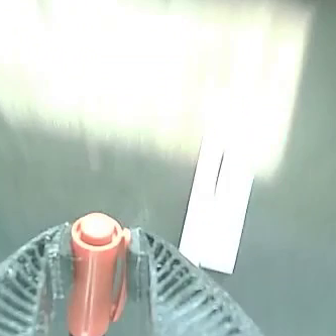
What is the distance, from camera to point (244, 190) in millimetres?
298

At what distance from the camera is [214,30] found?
0.31m

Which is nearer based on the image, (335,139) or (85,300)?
(85,300)

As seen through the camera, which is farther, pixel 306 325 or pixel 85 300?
pixel 306 325

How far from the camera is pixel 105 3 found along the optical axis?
29.6 centimetres

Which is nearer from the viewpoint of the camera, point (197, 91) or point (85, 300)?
point (85, 300)

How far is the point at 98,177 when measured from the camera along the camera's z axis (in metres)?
0.28

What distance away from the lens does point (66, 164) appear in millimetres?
279

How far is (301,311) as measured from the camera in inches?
11.54

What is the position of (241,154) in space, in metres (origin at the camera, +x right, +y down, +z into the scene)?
(0.047, -0.008, 0.301)

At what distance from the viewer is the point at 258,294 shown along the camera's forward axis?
29.0 centimetres

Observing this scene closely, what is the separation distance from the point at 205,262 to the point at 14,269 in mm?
190

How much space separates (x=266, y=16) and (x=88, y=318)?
24.7 cm

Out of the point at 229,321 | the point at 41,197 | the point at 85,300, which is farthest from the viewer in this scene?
the point at 41,197

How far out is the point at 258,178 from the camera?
301 millimetres

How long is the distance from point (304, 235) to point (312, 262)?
17 mm

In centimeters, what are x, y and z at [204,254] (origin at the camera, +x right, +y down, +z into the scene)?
(2.2, 5.3, 28.7)

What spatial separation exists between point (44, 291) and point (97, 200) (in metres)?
0.17

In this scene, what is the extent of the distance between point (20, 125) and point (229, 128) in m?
0.13

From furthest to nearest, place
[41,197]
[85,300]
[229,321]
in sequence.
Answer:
1. [41,197]
2. [85,300]
3. [229,321]

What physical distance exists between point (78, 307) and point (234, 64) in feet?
0.70

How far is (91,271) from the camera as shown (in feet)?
0.43

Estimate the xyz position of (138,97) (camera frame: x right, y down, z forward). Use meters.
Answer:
(-0.019, -0.045, 0.293)
